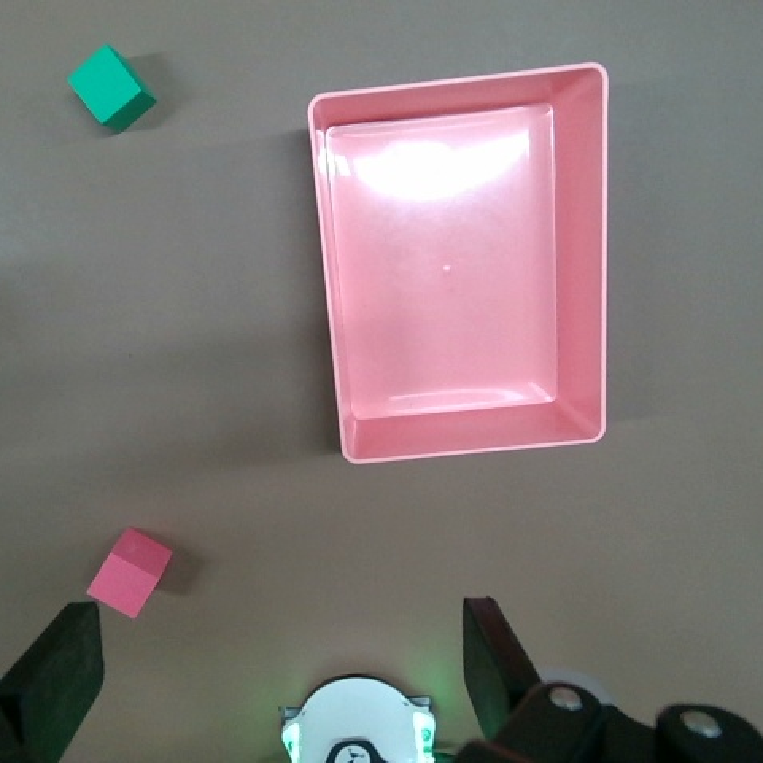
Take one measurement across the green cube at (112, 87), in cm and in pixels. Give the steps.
Real span ≈ 5.3 cm
Edges: (89, 108), (134, 70)
Span in the image = √((134 − 89)² + (108 − 70)²) = 59 px
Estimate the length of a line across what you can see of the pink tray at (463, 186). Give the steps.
Real span ≈ 25.6 cm
Edges: (326, 279), (605, 251)
Span in the image = √((605 − 326)² + (279 − 251)²) = 280 px
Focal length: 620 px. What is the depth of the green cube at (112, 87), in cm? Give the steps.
Depth = focal length × real span / span in the image = 620 × 5.3 / 59 = 55.7 cm
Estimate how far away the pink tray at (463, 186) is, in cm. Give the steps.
Depth = focal length × real span / span in the image = 620 × 25.6 / 280 = 56.7 cm
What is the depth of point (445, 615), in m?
0.727
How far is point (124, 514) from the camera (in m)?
0.706
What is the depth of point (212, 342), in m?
0.652
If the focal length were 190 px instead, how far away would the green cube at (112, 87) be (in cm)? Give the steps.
Depth = focal length × real span / span in the image = 190 × 5.3 / 59 = 17.1 cm
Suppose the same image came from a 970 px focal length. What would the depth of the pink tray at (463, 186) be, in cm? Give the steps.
Depth = focal length × real span / span in the image = 970 × 25.6 / 280 = 88.7 cm
